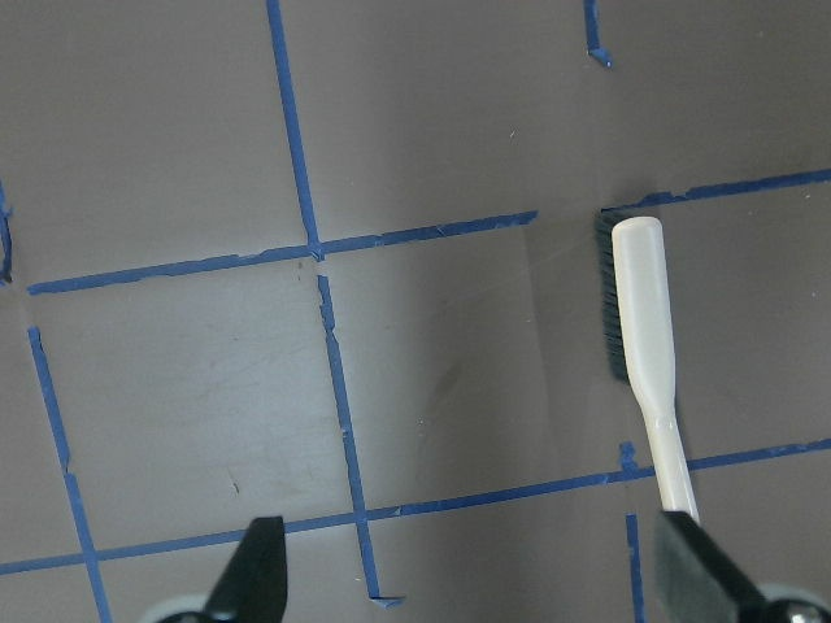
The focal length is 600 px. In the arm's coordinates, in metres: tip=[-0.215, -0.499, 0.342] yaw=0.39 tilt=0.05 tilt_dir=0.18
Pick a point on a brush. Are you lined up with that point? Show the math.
Brush: pixel (636, 297)
Where the gripper would land: (416, 331)
Gap right in the image ≈ 0.167 m
Gap up in the image ≈ 0.028 m
Image right, in the arm's axes = (cos(yaw), sin(yaw)) = (cos(0.39), sin(0.39)) = (0.925, 0.380)
Image up, in the arm's axes = (-sin(yaw), cos(yaw)) = (-0.380, 0.925)
Move = gap right × image right + gap up × image up = 0.167 × (0.925, 0.380) + 0.028 × (-0.380, 0.925) = (0.144, 0.089) m
Goal = tip + move = (-0.215, -0.499) + (0.144, 0.089) = (-0.071, -0.410) m
Length of the move = √(0.144² + 0.089²) = 0.169 m
Lined up (within 0.02 m)? 0.169 ≥ 0.02, so no
